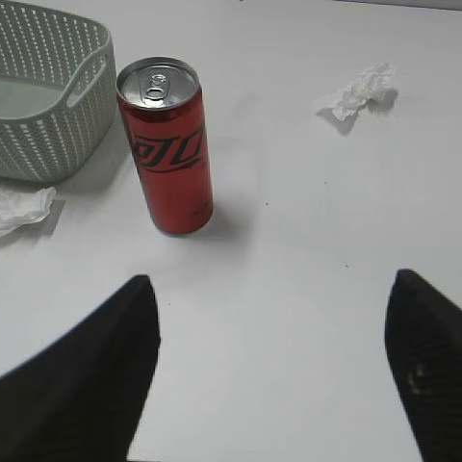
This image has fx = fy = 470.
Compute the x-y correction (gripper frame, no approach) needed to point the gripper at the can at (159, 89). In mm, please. left: 69 millimeters and up: 21 millimeters
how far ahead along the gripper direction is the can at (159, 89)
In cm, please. 21 centimeters
